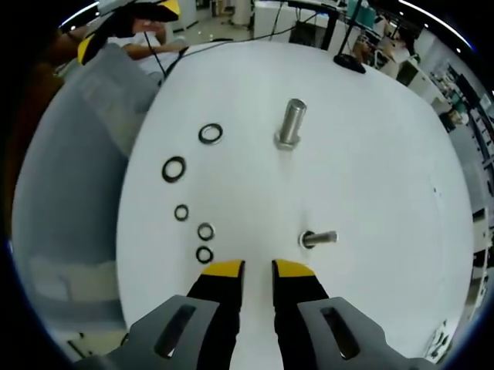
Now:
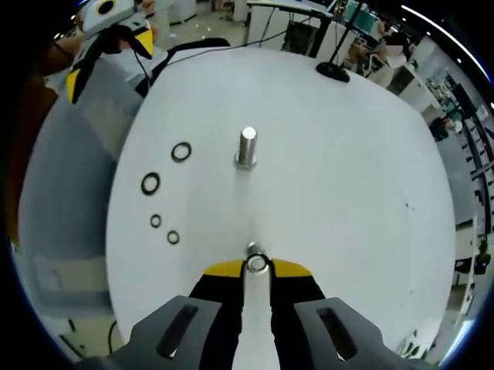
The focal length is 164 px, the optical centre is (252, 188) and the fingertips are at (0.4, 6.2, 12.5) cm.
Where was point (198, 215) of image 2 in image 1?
[236, 202]
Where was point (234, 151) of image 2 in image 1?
[273, 130]
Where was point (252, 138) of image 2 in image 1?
[302, 107]
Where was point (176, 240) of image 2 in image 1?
[210, 235]
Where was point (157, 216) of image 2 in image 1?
[184, 207]
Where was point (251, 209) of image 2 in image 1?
[295, 194]
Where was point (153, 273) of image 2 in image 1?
[177, 278]
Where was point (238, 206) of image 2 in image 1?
[284, 189]
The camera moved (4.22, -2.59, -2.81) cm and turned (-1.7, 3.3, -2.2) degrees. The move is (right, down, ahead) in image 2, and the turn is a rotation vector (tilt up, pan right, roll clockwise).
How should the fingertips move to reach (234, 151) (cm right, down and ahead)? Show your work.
Same point in image 1: (273, 130)
Lens distortion: small
Corrected for the turn = (273, 130) rotated by (1.7, -3.3, 2.2) degrees = (266, 126)
Disparity in x = 266 − 234 = 32 px
Pixels from centre = 266 − 252 = 14 px
Depth = (focal length × move right − pixels from centre × move ahead) / disparity = (164 × 4.22 − 14 × (-2.81)) / 32 = (692.08 − (-39.34)) / 32 = 731.42 / 32 = 22.9 cm
Right of the camera ≈ -2.6 cm
Down from the camera ≈ -5.3 cm
From the fingertips = (right, down, depth) − fingertips = (-2.6, -5.3, 22.9) − (0.4, 6.2, 12.5) = (-3.0, -11.5, 10.4) cm
Would closing now pinch that exact spot? no
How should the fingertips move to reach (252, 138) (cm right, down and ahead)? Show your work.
Same point in image 1: (302, 107)
Lens distortion: too large to triangulate
Depth by eye ≈ 16.7 cm
Right of the camera ≈ 0.0 cm
Down from the camera ≈ -5.3 cm
From the fingertips = (right, down, depth) − fingertips = (0.0, -5.3, 16.7) − (0.4, 6.2, 12.5) = (-0.4, -11.5, 4.2) cm
Would closing now pinch that exact spot? no
